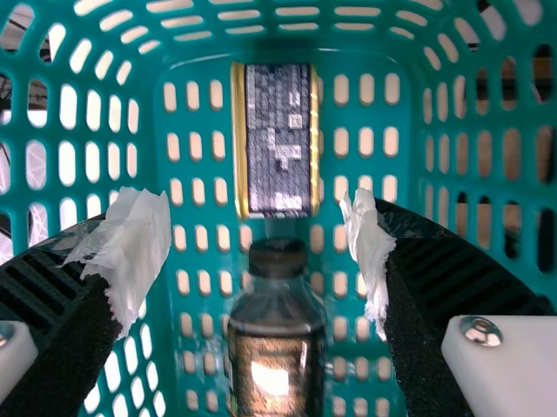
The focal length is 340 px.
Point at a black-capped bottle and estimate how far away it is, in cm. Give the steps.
Pixel: (276, 348)
Edge pixels: (227, 327), (323, 328)
Size in the image = sqrt((323 - 227)^2 + (328 - 327)^2) = 96 px
Real size: about 6.0 cm
Distance = focal length * real size / size in the image = 340 * 6.0 / 96 = 21.2 cm
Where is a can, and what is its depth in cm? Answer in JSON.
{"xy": [278, 139], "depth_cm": 19.5}
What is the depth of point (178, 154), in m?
0.26
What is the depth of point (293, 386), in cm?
20.4
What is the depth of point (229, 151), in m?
0.25
